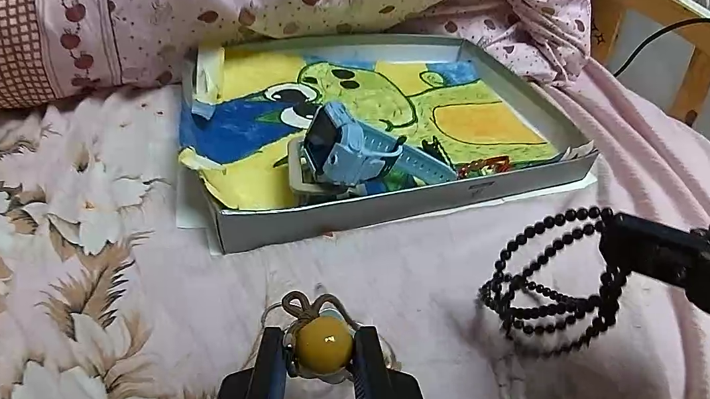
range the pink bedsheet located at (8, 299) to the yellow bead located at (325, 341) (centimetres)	20.4
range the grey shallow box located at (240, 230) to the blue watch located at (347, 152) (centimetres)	7.5
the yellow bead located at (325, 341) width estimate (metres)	0.016
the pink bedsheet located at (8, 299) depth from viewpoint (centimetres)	19.2
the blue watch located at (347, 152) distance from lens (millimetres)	223
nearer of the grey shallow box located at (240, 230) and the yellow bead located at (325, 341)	yellow bead
